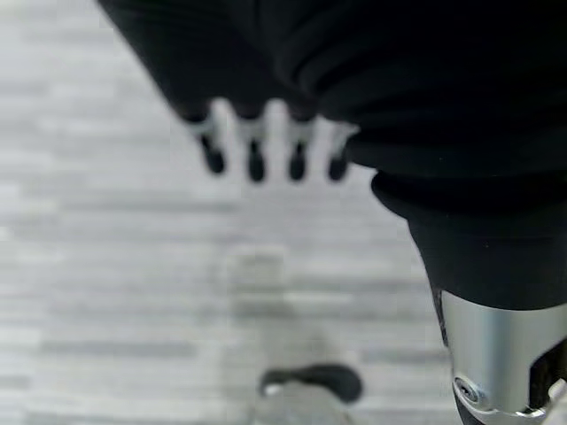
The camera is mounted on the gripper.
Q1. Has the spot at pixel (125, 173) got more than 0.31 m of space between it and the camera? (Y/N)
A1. Y

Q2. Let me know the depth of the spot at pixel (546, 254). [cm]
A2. 8.2 cm

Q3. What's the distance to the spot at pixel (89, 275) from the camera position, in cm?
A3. 55.7 cm

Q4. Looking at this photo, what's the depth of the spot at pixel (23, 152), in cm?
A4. 63.2 cm

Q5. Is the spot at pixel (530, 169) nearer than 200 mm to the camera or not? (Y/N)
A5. Y

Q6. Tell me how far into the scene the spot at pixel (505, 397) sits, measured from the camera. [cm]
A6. 11.2 cm

